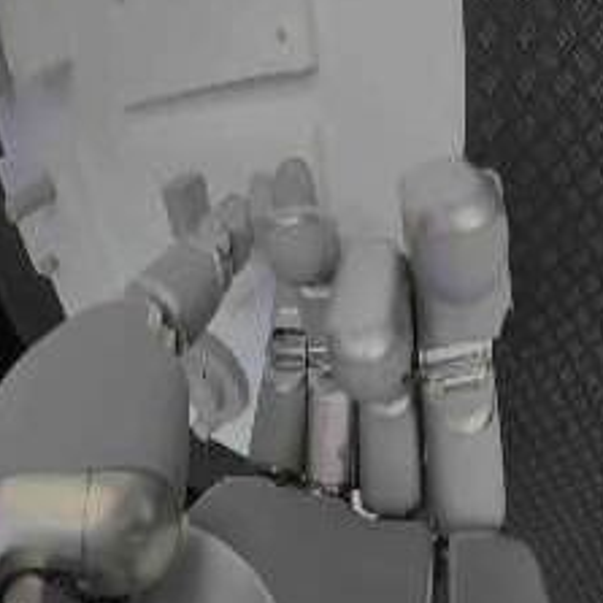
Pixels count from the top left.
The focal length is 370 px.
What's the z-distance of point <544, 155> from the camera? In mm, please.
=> Approx. 106 millimetres.
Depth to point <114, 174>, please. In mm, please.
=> Approx. 198 millimetres.
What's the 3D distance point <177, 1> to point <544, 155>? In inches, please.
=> Approx. 5.6 inches.
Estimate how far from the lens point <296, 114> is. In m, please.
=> Approx. 0.134 metres.
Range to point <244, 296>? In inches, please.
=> Approx. 7.4 inches.
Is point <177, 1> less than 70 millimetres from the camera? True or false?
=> False.
